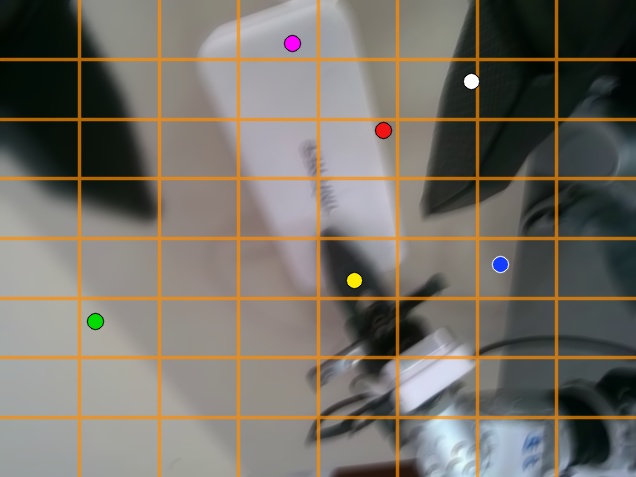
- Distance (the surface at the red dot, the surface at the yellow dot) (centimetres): 10
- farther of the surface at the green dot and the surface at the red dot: surface at the green dot
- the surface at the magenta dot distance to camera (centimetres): 22
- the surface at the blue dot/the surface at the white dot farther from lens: surface at the blue dot
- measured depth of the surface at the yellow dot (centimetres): 28
